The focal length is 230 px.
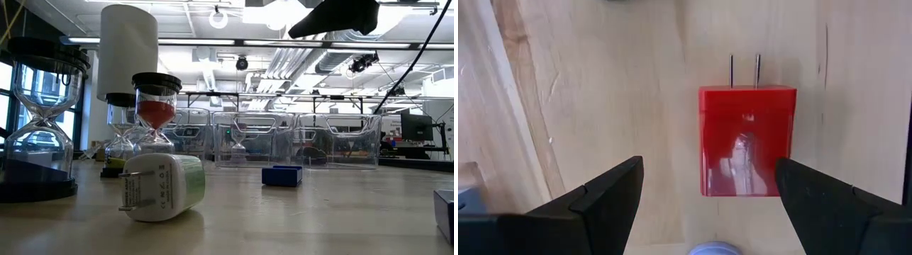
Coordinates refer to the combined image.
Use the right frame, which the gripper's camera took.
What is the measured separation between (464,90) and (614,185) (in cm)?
14.1

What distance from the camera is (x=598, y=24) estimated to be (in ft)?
0.42

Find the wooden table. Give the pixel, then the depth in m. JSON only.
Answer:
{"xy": [600, 85], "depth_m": 0.138}

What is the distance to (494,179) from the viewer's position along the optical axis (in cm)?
15.7

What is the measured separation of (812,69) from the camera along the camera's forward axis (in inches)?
5.06

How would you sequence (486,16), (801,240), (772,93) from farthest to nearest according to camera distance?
(486,16)
(772,93)
(801,240)

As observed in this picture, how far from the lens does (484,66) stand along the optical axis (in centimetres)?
13.9

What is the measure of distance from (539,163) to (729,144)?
0.13m

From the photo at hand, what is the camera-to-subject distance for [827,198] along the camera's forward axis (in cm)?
7.0

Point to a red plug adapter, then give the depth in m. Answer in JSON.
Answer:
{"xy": [746, 138], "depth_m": 0.113}

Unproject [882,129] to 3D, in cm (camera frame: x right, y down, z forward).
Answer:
(11.6, 0.0, 13.4)

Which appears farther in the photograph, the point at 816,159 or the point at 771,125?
the point at 816,159

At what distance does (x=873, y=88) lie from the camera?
129 mm

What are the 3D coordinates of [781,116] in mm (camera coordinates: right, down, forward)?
(46, -6, 110)

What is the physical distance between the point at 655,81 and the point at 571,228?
0.10m

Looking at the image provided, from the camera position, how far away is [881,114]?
132mm

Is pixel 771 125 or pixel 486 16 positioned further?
pixel 486 16

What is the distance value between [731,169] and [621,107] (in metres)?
0.07

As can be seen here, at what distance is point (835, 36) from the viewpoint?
124 mm
